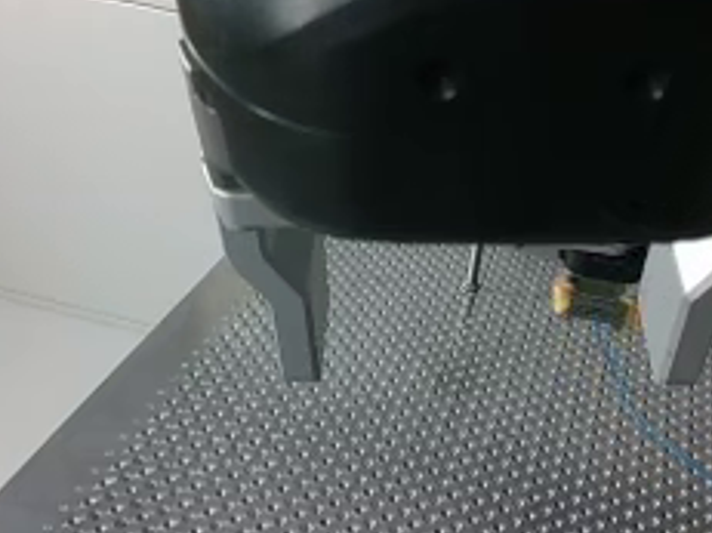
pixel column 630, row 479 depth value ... 73 cm
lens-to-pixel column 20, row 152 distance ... 192 cm
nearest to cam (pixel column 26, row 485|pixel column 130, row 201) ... pixel column 26, row 485
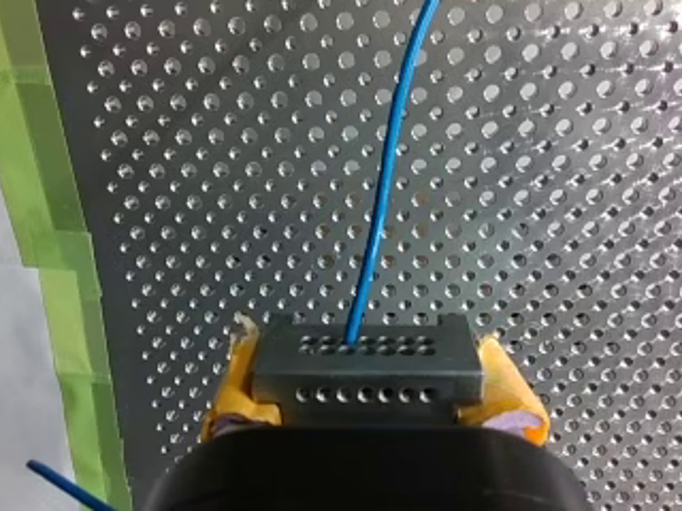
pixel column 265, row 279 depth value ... 42 cm
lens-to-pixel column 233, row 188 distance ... 40 cm
